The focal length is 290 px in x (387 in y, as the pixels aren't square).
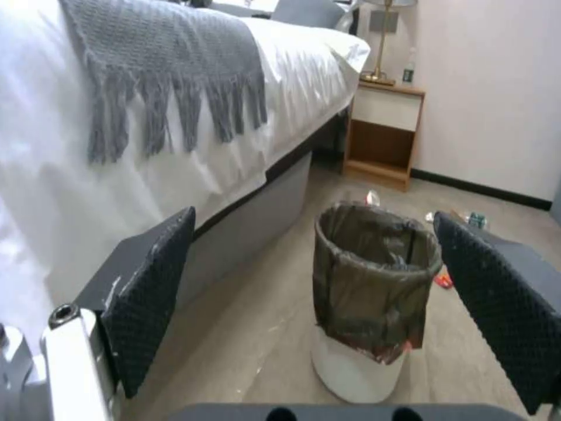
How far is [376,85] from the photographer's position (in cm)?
154.6

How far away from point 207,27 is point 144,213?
286mm

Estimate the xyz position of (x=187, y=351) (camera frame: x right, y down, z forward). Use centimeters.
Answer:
(-20.5, 23.0, 63.3)

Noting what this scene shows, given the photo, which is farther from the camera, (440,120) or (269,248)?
(440,120)

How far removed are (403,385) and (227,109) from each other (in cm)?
58.6

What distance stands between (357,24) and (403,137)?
1.974 feet

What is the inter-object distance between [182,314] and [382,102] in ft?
4.353

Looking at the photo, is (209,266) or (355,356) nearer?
(355,356)

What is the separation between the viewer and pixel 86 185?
332mm

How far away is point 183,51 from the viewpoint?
46.0 cm

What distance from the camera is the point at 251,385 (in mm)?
587

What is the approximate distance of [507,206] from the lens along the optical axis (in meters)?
1.647

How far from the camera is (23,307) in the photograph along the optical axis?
0.232 metres

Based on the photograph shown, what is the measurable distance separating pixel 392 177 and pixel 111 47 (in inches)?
62.66

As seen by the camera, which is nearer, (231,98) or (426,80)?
(231,98)

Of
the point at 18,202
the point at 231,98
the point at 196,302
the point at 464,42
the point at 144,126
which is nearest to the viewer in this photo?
the point at 18,202

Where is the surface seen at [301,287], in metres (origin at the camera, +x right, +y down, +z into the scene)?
(0.066, 0.170, 0.864)

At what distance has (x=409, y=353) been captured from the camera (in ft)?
2.331

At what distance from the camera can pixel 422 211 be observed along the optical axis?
4.727 feet

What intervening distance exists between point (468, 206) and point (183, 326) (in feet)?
5.226

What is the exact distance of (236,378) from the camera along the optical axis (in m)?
0.592

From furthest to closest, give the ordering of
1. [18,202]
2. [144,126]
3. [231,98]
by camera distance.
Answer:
1. [231,98]
2. [144,126]
3. [18,202]

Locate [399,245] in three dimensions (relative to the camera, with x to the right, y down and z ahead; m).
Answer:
(0.273, 0.055, 0.649)
